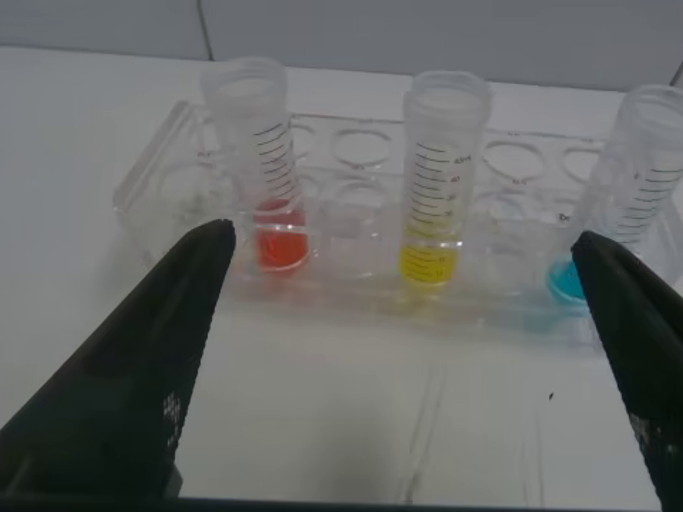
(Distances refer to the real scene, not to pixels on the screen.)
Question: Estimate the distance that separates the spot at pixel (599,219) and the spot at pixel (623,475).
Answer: 10.9 cm

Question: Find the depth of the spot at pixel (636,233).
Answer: 17.4 cm

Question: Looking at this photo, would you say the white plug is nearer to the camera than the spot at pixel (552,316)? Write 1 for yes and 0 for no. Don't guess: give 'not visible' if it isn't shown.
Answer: not visible

